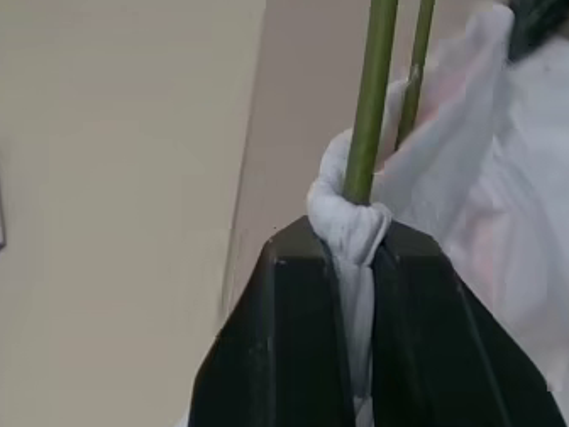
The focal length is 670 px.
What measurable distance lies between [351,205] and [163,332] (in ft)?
0.996

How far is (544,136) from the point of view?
0.305m

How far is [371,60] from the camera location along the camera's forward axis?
9.2 centimetres

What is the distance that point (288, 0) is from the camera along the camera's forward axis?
0.490 m

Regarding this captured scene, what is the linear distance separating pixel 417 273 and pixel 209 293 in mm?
303

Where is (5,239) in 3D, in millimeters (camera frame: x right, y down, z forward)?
(-205, 19, 488)

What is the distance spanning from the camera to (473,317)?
0.229 feet

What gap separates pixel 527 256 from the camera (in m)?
0.258

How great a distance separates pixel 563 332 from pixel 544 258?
0.100ft

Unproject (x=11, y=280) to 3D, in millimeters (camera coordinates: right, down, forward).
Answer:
(-190, 46, 460)

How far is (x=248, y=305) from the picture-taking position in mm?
73

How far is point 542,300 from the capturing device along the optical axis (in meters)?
0.247

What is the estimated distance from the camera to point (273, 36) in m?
0.475

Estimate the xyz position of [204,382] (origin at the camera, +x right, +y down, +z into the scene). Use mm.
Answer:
(-8, 17, 67)

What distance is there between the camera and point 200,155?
44.0 cm

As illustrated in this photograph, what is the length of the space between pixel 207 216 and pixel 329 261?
332mm
